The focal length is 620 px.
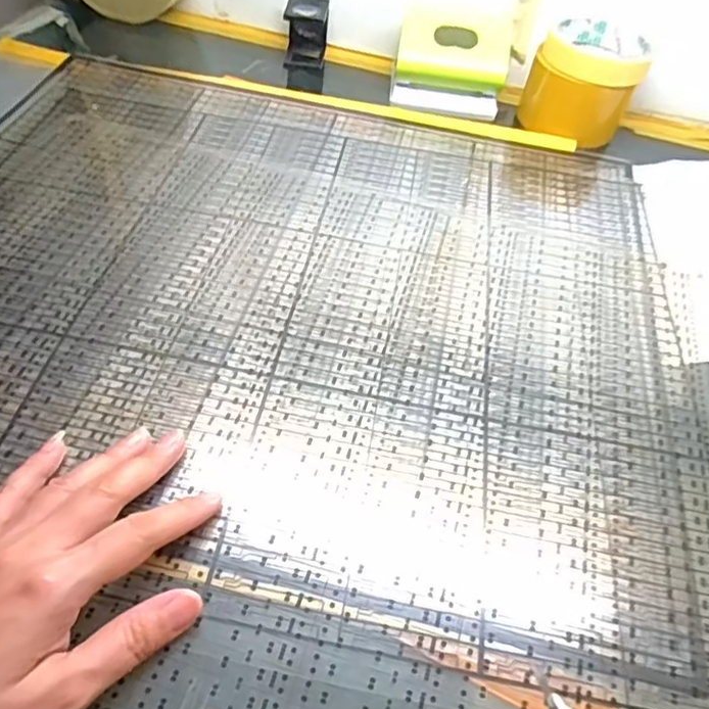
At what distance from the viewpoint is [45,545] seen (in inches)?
9.28

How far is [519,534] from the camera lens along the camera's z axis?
0.30 metres

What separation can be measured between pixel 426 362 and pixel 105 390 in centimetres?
18.3

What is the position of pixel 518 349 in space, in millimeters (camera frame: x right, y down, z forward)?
(100, -2, 386)

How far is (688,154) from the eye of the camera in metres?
0.60

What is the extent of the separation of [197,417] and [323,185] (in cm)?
23.7

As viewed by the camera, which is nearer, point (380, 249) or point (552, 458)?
point (552, 458)

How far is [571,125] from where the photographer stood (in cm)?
57.1

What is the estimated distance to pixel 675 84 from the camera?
0.62m

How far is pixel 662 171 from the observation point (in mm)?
561

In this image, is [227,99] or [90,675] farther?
[227,99]

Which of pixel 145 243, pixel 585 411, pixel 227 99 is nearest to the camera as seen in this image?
pixel 585 411

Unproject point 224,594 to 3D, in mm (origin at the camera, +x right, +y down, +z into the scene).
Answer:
(-57, 105, 263)

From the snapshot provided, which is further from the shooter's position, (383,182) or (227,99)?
(227,99)

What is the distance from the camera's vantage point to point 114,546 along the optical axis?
0.24 metres

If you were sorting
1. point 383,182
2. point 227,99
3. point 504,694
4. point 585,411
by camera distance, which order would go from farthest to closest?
point 227,99 → point 383,182 → point 585,411 → point 504,694

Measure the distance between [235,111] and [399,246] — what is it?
0.717ft

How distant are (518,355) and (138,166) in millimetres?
316

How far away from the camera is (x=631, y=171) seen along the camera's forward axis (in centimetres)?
54.8

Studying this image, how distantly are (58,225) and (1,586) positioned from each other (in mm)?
274

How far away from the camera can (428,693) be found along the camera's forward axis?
24.8 cm

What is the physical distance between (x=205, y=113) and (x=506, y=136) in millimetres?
265

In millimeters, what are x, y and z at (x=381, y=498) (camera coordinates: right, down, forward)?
(13, 71, 303)
